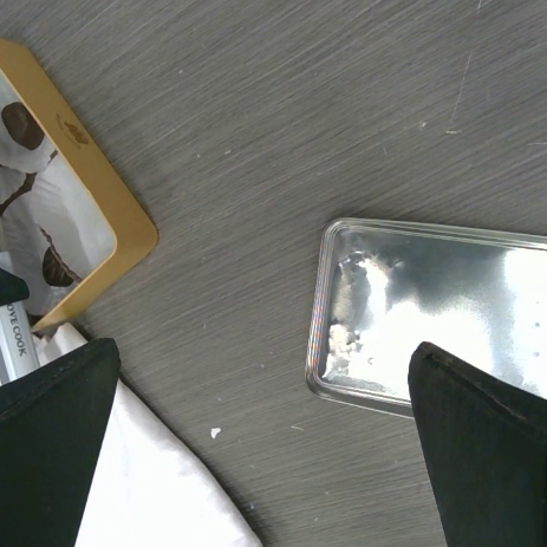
Q: how far is the tray located at (541, 306) away from the gripper tips
Options: 8.8 inches | 34.2 inches | 17.4 inches
A: 8.8 inches
Q: Give the straight-line distance between the white cloth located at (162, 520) and the tool tip.
Options: 22.7 inches | 86.5 inches | 44.3 inches | 11.6 inches
A: 11.6 inches
